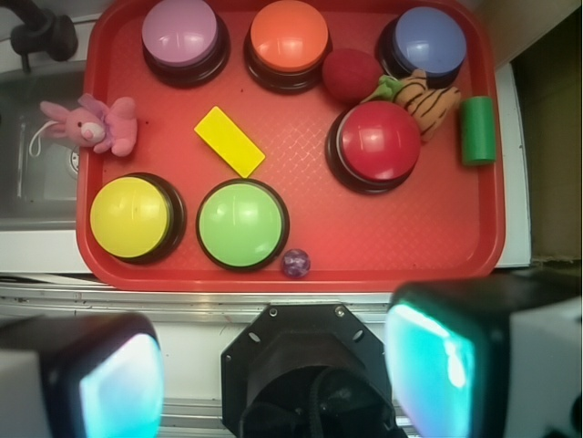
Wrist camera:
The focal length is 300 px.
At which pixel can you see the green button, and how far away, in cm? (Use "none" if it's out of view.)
column 241, row 224, 25 cm

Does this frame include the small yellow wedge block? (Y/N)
Y

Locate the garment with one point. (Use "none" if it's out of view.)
none

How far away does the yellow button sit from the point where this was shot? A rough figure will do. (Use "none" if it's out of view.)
26 cm

